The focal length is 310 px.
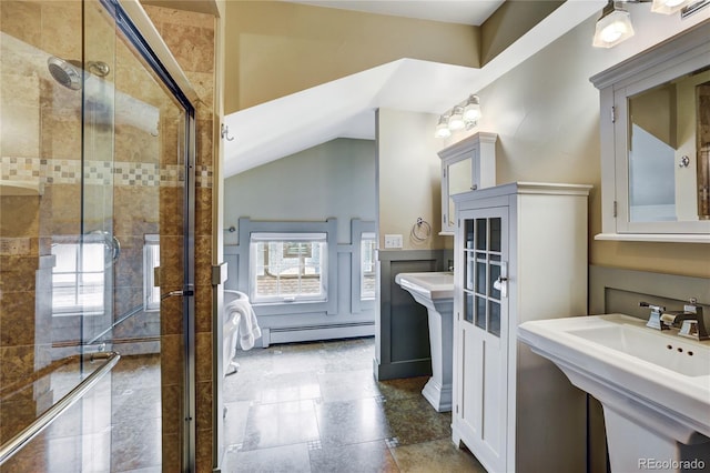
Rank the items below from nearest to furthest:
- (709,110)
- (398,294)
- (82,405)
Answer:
(709,110), (82,405), (398,294)

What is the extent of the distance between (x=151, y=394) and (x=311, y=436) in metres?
0.96

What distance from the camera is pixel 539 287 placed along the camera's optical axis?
141 centimetres

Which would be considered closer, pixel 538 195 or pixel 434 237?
pixel 538 195

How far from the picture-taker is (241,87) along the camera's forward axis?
5.77ft

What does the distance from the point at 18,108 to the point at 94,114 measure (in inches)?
11.7

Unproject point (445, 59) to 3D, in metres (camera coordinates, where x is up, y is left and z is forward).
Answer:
(1.13, -0.58, 1.98)

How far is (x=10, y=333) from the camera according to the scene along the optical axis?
1280mm

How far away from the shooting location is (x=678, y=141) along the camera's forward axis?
108cm

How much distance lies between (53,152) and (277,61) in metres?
1.17

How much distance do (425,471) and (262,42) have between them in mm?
2549

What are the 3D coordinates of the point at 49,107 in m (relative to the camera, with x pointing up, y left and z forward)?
(0.52, 1.23, 1.25)

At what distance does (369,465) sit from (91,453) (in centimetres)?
132

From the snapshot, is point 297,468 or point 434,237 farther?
point 434,237

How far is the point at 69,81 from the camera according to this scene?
1251mm

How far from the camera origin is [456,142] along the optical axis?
2.46m

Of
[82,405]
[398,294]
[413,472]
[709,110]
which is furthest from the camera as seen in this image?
[398,294]

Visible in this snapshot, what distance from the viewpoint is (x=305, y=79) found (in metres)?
1.85

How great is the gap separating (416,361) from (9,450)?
8.04 feet

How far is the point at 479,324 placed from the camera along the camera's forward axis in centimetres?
168

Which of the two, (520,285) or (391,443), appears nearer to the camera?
(520,285)

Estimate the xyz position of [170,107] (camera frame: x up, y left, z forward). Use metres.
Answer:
(0.59, 0.84, 1.41)

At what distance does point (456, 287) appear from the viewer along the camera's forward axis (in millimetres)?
1882
